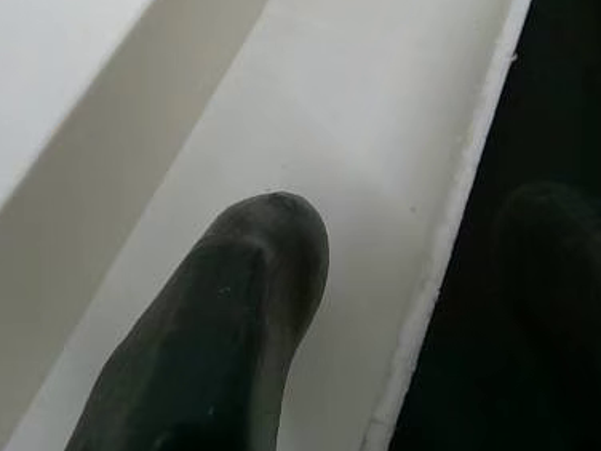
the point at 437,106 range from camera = 152 mm.
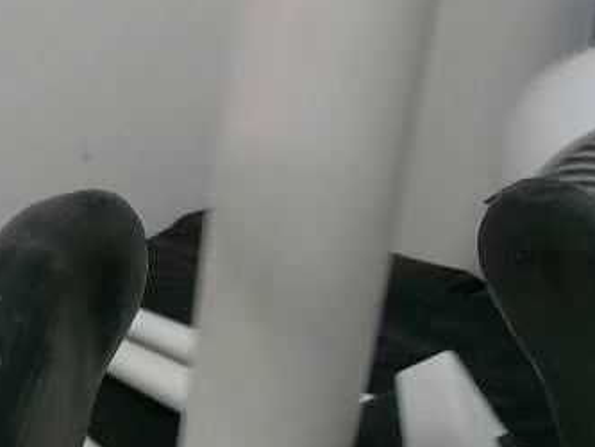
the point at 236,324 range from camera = 98 mm.
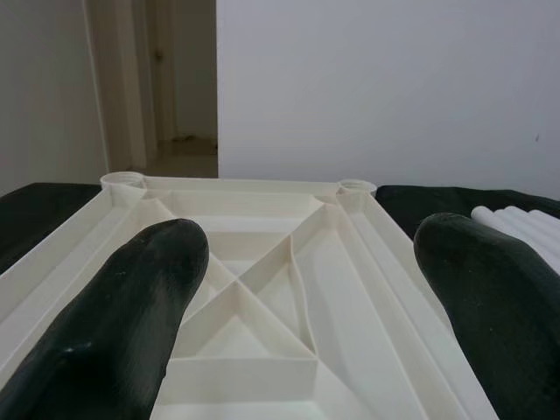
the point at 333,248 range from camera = 383 mm.
